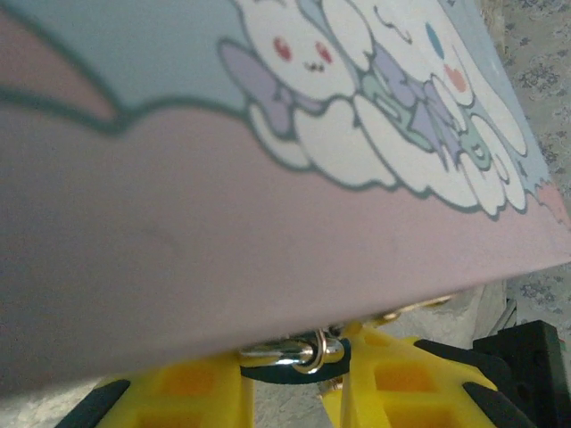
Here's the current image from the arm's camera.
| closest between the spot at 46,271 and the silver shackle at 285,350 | spot at 46,271 |
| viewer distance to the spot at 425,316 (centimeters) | 33 |
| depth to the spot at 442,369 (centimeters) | 7 |
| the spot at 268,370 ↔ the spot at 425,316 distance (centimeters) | 31 |
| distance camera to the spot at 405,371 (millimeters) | 70 |
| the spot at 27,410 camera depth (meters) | 0.11 |
